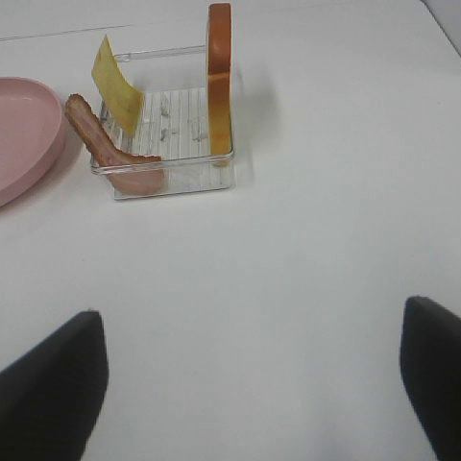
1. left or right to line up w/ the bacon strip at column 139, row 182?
left
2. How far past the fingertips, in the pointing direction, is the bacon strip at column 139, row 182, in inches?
13.4
